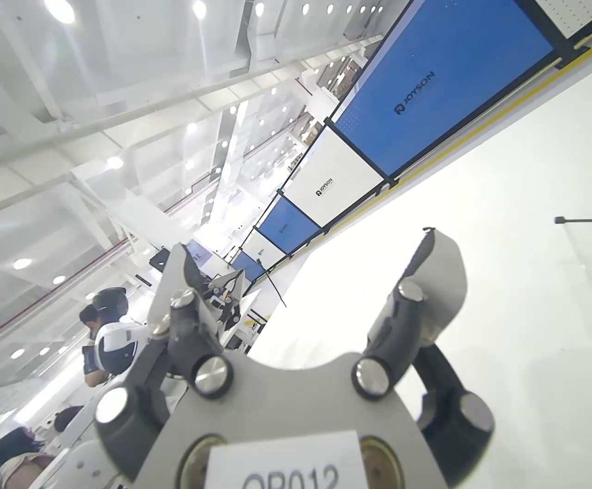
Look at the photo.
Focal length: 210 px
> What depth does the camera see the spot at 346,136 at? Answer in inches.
About 80.5 in
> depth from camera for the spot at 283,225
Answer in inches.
About 126.5 in
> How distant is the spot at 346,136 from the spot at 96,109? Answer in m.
About 3.790 m
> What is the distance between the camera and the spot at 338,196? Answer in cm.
About 255.4 cm
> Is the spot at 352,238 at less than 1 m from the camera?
Yes
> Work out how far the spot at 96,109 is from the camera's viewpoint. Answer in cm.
About 306.6 cm
